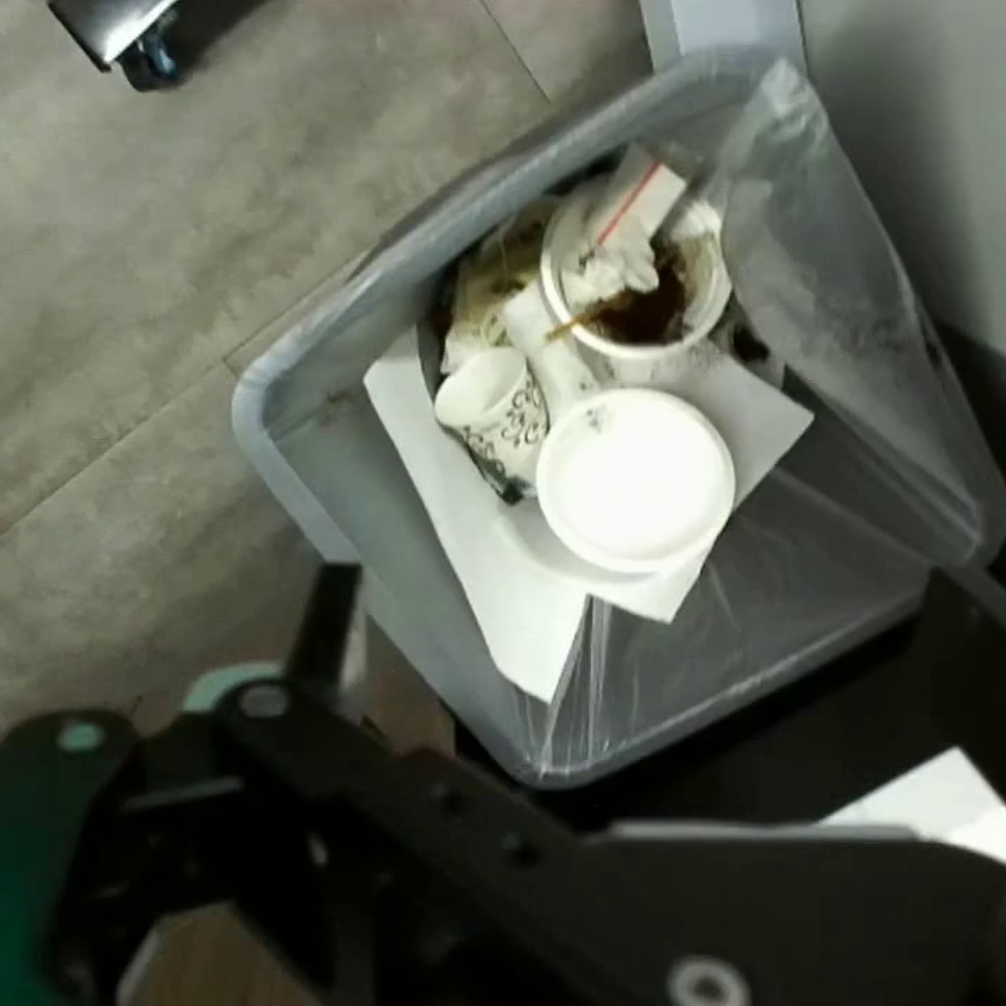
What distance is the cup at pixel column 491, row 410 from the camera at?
The cup at pixel column 491, row 410 appears at a camera distance of 85.1 centimeters.
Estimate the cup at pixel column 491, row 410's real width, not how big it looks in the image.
The true width of the cup at pixel column 491, row 410 is 9.9 centimeters.
